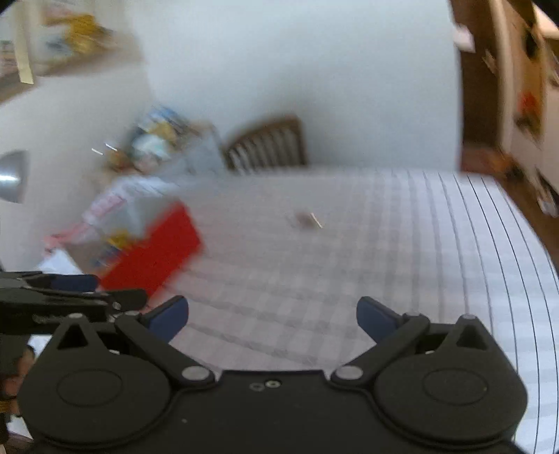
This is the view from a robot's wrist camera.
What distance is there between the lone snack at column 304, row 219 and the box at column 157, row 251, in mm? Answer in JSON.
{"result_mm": 280}
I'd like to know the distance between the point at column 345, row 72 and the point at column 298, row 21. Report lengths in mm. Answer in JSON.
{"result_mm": 326}
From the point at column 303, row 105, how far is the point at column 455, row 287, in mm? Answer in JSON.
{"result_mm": 1095}
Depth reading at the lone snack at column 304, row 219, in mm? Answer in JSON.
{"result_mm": 505}
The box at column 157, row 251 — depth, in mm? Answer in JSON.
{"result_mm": 411}
